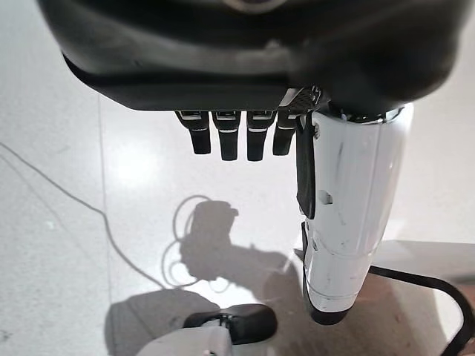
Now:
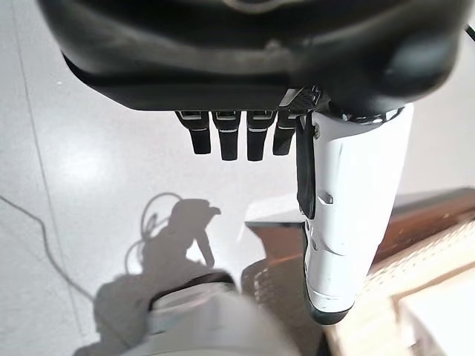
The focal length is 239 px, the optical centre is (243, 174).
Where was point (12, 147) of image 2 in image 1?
[79, 145]
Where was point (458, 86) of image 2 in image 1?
out of view
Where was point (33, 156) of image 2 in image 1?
[96, 154]
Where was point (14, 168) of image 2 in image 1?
[78, 165]
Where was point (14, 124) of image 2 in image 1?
[83, 123]
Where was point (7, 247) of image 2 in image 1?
[62, 239]
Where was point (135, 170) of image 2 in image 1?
[186, 176]
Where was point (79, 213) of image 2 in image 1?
[129, 214]
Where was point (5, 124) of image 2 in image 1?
[76, 123]
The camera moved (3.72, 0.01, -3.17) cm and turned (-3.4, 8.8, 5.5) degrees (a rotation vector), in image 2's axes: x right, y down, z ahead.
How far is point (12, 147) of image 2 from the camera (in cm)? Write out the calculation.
Same point in image 1: (79, 145)
Lens distortion: small
Corrected for the turn = (79, 145) rotated by (3.4, -8.8, -5.5) degrees = (13, 146)
Parallax in x = 13 - 12 = 1 px, too small to triangulate
Depth by eye: about 52.9 cm
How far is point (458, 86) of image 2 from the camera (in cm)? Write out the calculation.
Same point in image 1: out of view, so can't triangulate
Depth by eye: about 90.0 cm
